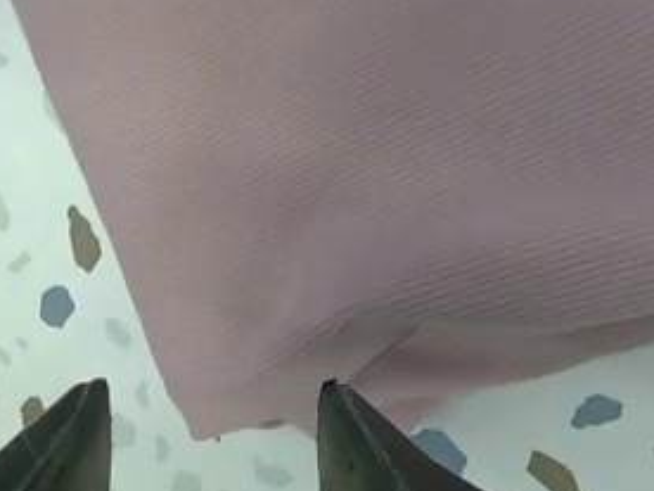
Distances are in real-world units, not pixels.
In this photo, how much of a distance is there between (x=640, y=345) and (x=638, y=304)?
0.125 ft

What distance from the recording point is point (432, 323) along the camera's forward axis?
0.190m

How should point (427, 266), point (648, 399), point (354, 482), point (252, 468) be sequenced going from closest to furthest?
point (354, 482) → point (427, 266) → point (648, 399) → point (252, 468)

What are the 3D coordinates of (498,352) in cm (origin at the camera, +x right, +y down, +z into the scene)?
(3.5, 2.2, 19.6)

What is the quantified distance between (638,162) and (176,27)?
0.102m

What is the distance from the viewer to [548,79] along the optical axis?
0.576ft

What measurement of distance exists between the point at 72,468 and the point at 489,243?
0.096m

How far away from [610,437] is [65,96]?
15.0cm

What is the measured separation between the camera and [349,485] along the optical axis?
4.70 inches

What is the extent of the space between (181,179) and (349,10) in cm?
5.4

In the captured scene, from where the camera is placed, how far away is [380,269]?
0.186m

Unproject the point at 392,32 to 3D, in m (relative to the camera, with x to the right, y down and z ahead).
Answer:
(0.012, -0.042, 0.189)

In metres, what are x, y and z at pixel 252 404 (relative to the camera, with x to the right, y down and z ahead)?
(-0.018, 0.037, 0.217)

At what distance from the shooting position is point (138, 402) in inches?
10.69

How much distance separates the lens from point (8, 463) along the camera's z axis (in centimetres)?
10.1

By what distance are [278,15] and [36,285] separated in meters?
0.127

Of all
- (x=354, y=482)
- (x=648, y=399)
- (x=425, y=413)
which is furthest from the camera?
(x=425, y=413)

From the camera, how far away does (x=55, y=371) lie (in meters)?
0.284

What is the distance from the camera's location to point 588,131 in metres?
0.172

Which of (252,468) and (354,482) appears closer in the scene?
(354,482)

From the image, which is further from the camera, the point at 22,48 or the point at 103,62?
the point at 22,48

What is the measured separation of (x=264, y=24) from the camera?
0.200m

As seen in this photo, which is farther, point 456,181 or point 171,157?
point 171,157
